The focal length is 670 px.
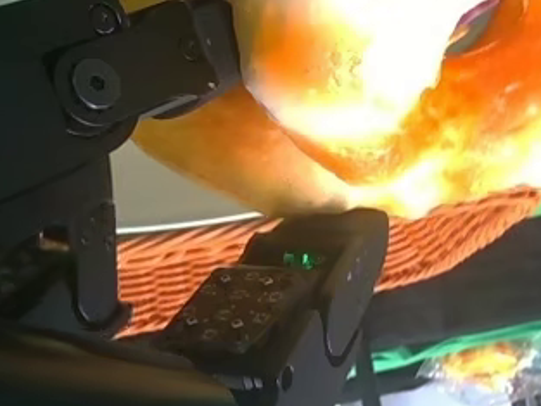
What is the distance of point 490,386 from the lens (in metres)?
1.003

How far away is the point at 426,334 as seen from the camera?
90.2 cm

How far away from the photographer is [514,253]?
0.932 meters

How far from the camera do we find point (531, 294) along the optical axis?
91.6 centimetres

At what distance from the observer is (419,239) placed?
41.8cm

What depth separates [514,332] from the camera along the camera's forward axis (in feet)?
3.041

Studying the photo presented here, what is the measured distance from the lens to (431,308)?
2.996ft
